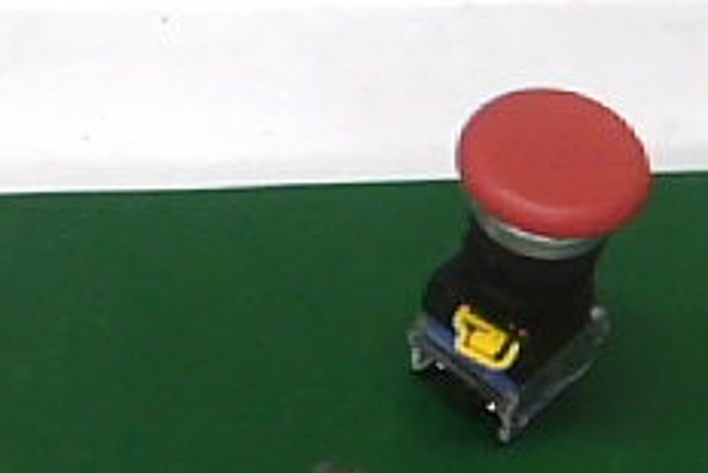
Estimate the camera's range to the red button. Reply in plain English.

Its depth is about 11.1 in.

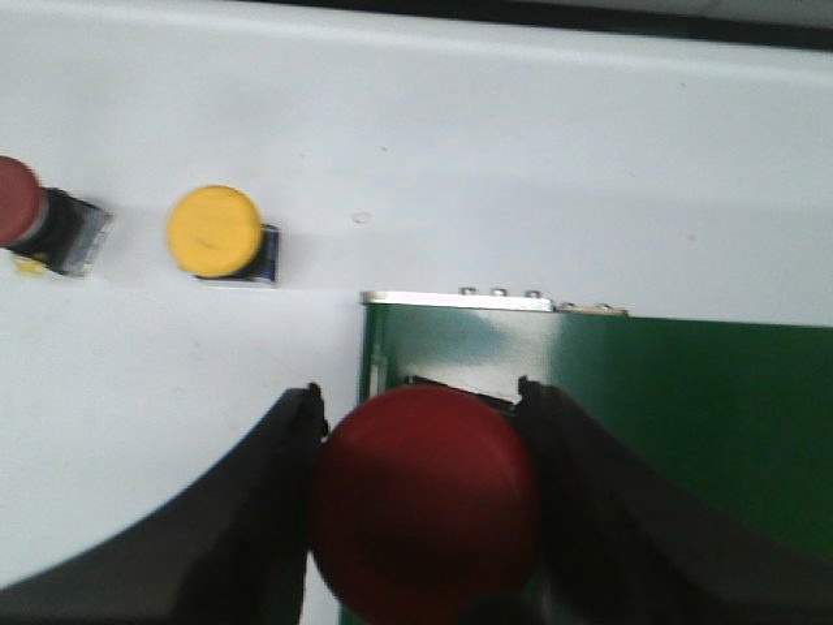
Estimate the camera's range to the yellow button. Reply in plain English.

Its depth is about 10.2 in.

